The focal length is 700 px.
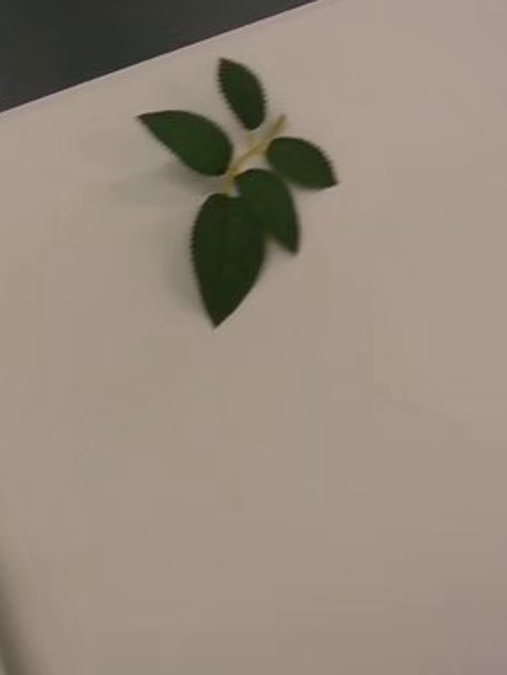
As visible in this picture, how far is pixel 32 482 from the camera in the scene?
34.2 cm

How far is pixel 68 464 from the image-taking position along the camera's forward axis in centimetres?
34.8

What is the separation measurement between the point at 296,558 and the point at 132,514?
0.273 feet

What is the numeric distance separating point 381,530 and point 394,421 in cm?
5.7

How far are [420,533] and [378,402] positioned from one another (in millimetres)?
70

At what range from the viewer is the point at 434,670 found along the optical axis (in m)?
0.33

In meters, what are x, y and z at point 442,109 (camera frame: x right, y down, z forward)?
(0.116, -0.142, 0.451)

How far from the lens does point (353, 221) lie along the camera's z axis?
41.5 centimetres

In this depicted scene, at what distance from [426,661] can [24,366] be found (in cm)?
24.8

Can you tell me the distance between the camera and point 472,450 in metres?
0.37

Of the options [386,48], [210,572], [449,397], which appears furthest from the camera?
[386,48]

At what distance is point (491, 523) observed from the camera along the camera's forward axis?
1.166ft

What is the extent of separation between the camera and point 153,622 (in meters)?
0.32

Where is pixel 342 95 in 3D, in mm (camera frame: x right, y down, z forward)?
(55, -152, 450)

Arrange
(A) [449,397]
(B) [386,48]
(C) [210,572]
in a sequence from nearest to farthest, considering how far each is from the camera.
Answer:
(C) [210,572], (A) [449,397], (B) [386,48]

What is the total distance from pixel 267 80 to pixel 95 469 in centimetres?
26.7

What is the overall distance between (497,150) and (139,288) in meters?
0.23

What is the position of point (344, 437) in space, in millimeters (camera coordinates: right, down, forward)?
(46, 52, 366)

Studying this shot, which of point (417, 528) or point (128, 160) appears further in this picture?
point (128, 160)

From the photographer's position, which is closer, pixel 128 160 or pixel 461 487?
pixel 461 487

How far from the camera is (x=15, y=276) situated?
38.5cm

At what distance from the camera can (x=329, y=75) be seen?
0.46 m

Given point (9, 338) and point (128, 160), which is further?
point (128, 160)
